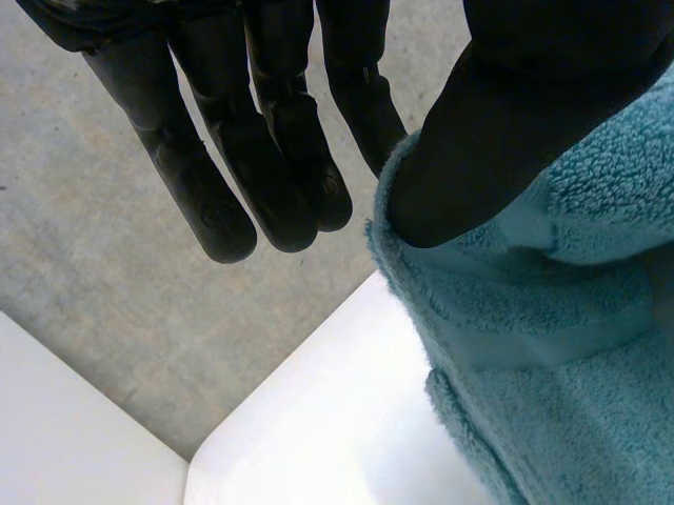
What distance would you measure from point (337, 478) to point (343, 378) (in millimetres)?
149

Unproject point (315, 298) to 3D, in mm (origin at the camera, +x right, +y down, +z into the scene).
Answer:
(-38, 72, 700)

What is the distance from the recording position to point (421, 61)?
27.98 inches

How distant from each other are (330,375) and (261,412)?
13.0 cm

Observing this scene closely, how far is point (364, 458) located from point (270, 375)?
327 mm

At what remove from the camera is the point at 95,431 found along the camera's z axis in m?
0.533

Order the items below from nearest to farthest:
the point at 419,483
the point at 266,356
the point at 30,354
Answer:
the point at 419,483, the point at 30,354, the point at 266,356

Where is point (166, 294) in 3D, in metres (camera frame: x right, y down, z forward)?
(-0.266, 0.059, 0.640)

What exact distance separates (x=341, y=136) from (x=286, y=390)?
0.413 meters

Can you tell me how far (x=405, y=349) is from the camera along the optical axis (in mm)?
485

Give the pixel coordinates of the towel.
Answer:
(557, 346)

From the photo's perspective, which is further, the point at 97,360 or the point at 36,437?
the point at 97,360

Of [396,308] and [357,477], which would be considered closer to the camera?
[357,477]

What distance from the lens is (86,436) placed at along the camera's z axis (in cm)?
51.6

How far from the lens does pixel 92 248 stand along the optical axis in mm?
608

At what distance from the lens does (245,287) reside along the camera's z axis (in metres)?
0.670

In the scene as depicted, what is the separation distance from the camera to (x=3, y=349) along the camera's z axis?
20.74 inches

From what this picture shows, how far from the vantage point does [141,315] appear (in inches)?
24.96
